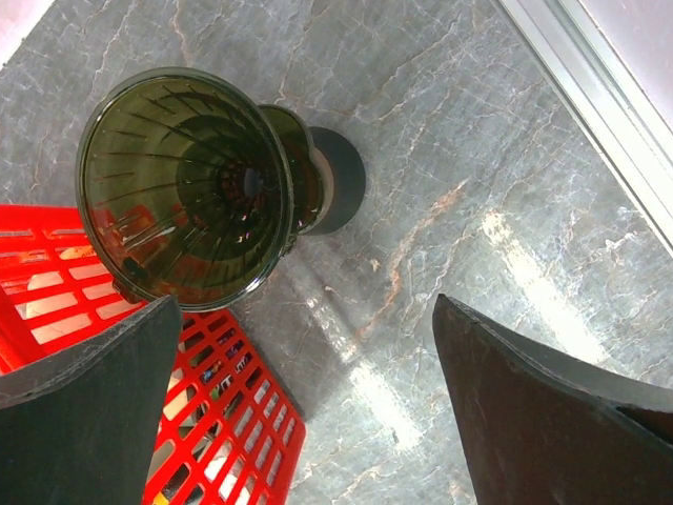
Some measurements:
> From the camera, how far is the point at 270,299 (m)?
Approx. 0.423 meters
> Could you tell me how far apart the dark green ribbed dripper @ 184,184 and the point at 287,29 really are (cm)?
Approx. 20.1 centimeters
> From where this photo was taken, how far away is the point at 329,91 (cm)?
Approx. 37.4 centimeters
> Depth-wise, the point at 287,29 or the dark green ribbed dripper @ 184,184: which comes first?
The dark green ribbed dripper @ 184,184
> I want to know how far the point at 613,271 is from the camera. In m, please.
Approx. 0.349 meters
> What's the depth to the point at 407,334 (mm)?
Approx. 397 millimeters
